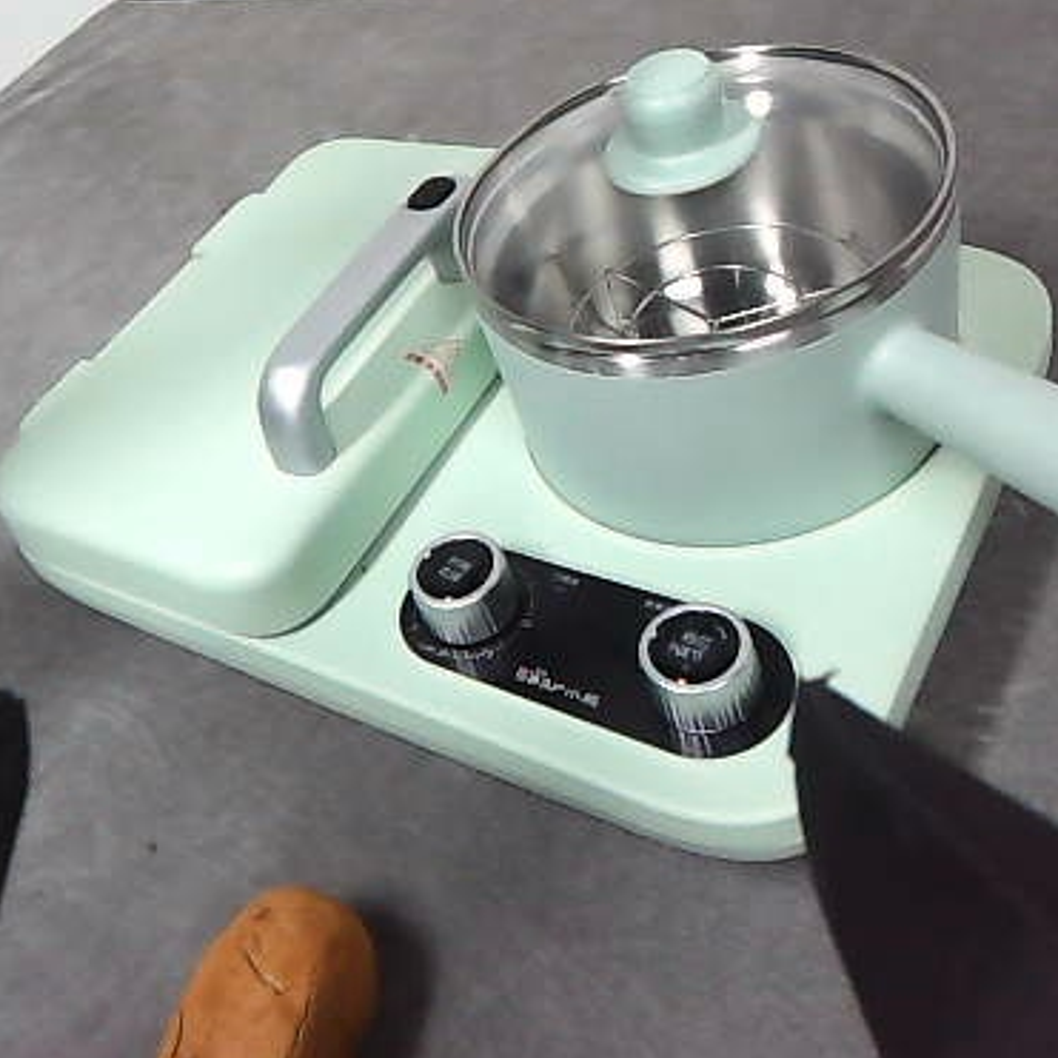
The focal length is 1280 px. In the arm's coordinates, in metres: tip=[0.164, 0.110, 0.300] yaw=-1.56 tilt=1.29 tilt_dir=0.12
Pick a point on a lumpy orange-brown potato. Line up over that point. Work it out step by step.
Lumpy orange-brown potato: at (266, 1013)
Where the gripper would land: below the image
Error right in the image ~ -0.123 m
Error up in the image ~ 0.103 m
Image right, in the arm's axes = (cos(yaw), sin(yaw)) = (cos(-1.56), sin(-1.56)) = (0.011, -1.000)
Image up, in the arm's axes = (-sin(yaw), cos(yaw)) = (1.000, 0.011)
Move = error right * image right + error up * image up = -0.123 * (0.011, -1.000) + 0.103 * (1.000, 0.011) = (0.102, 0.124) m
Goal = tip + move = (0.164, 0.110) + (0.102, 0.124) = (0.266, 0.234) m
Length of the move = sqrt(0.102**2 + 0.124**2) = 0.161 m
Already lined up (within 0.02 m)? 0.161 >= 0.02, so no
